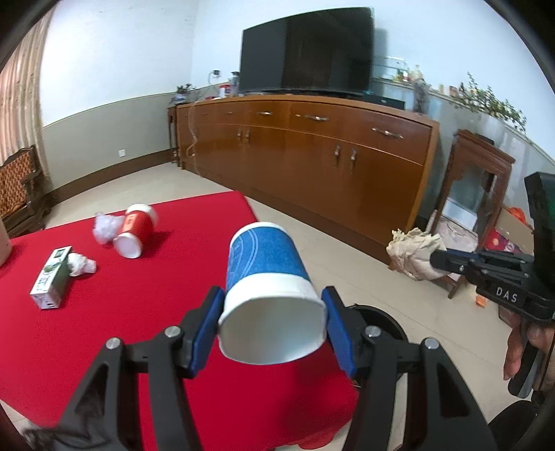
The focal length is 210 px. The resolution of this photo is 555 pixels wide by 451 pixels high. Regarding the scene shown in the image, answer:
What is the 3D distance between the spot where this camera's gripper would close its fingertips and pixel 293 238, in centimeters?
106.6

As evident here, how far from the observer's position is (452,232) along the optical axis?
0.73 meters

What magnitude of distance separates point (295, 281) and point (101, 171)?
2.82 metres

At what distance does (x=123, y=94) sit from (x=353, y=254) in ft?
9.39

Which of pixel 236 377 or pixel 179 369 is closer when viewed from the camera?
pixel 179 369

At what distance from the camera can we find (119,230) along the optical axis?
0.986ft

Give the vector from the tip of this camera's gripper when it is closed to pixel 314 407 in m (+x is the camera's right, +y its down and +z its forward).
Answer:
(0.041, 0.125, 0.019)

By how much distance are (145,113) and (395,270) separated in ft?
9.66

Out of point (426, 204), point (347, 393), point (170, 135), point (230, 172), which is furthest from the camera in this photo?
point (170, 135)

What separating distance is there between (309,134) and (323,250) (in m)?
0.63

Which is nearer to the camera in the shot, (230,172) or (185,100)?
(230,172)

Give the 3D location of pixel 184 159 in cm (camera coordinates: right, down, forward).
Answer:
(-96.4, -86.4, 211.1)

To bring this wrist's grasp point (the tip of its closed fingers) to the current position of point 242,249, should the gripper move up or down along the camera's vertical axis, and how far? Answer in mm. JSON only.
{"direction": "up", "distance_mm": 27}

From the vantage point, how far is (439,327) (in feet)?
2.18

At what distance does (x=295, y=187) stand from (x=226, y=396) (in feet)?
3.93

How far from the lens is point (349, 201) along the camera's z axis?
40.80 inches

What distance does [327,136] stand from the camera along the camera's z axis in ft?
3.16

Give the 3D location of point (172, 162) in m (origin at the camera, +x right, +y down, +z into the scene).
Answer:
(-1.310, -0.996, 2.497)

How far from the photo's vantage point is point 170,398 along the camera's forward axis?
43 millimetres

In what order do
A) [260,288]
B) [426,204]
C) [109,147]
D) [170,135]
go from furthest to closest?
[170,135]
[109,147]
[426,204]
[260,288]

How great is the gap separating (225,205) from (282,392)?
1.324 ft

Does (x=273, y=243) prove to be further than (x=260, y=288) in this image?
Yes

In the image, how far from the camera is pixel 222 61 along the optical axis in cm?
169.8

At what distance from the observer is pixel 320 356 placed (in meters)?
0.20

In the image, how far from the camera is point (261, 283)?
0.325ft

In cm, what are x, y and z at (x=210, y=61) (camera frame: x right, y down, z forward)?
(-72.7, -209.9, 180.5)

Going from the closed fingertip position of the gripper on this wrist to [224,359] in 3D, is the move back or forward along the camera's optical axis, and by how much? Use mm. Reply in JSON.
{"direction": "forward", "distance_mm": 61}
